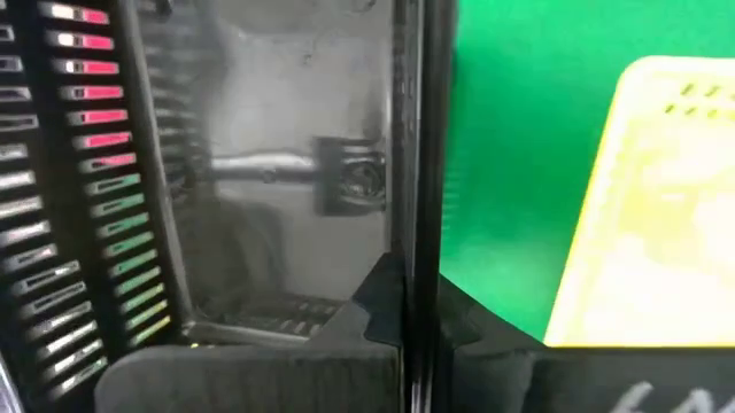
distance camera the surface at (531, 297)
roughly 204 mm
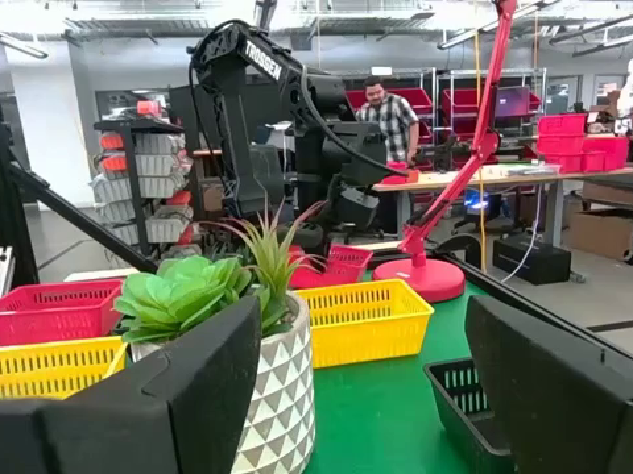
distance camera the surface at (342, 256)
roughly 815 mm
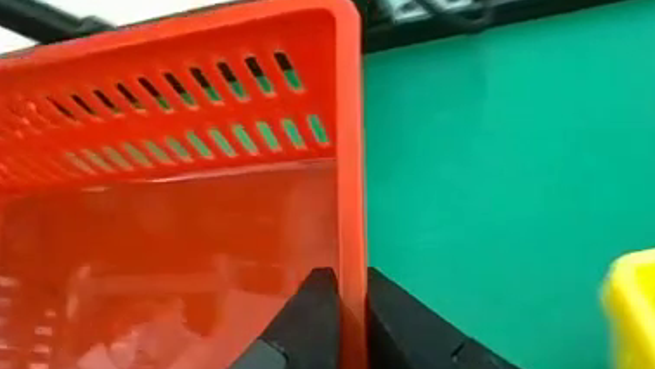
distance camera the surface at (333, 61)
roughly 135 mm
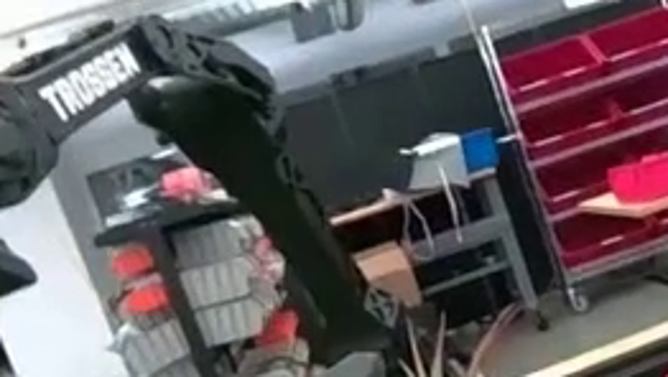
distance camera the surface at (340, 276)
roughly 709 mm
